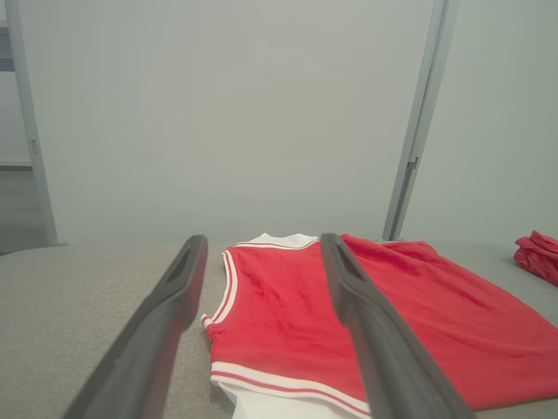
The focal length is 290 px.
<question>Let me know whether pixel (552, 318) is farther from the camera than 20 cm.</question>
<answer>Yes.</answer>
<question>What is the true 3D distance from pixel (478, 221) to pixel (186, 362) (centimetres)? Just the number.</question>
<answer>107.5</answer>
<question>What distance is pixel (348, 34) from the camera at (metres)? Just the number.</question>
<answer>0.721</answer>
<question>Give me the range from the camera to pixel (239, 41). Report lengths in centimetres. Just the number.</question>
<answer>67.8</answer>
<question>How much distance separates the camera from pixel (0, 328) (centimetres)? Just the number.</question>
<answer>27.4</answer>
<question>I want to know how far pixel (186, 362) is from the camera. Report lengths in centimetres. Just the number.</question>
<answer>25.7</answer>
